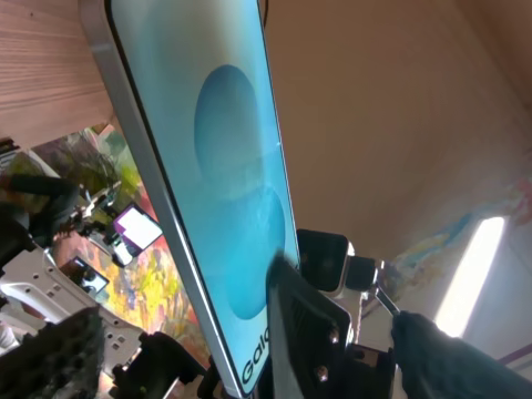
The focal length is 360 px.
Does the phone at (180, 53) lie left or right of the jaws? left
please estimate depth for the phone at (180, 53)
Report lengths in m. Round it. about 0.09 m
The phone at (180, 53): how far above or below the gripper axis, as the wrist camera sees it? Report lengths in m. Round it. 0.07 m up
